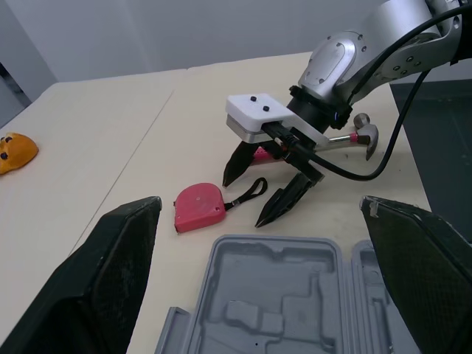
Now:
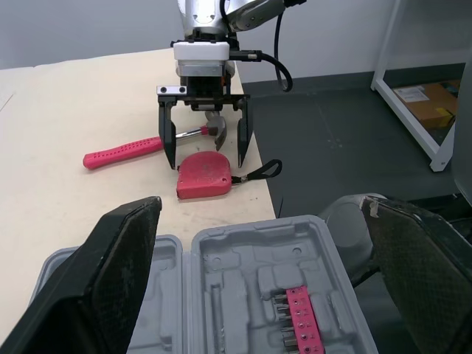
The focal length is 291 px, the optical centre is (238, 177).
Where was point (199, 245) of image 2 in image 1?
[360, 254]
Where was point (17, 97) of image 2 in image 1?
[176, 96]
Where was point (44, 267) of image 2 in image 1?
[214, 248]
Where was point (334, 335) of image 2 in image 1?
out of view
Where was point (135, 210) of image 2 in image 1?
on the gripper
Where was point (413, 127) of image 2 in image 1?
out of view
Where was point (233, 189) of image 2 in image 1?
hidden
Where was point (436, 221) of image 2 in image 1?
on the gripper
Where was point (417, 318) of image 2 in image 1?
on the gripper
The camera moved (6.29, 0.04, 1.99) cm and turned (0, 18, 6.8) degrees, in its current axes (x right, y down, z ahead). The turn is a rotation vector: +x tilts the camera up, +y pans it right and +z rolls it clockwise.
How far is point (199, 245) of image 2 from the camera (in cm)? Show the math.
In image 1: (360, 254)
Lens distortion: small
Corrected for the turn = (360, 254) rotated by (0, -18, -6.8) degrees = (270, 239)
Parallax in x = 270 - 199 = 71 px
Pixels from centre = 270 - 238 = 32 px
Depth = (focal length * move right - pixels from centre * move ahead) / parallax = (291 * 6.29 - 32 * 1.99) / 71 = (1830.39 - 63.68) / 71 = 1766.71 / 71 = 24.9 cm
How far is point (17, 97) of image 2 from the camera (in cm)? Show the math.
In image 1: (176, 96)
Lens distortion: too large to triangulate
Depth ≈ 48.0 cm
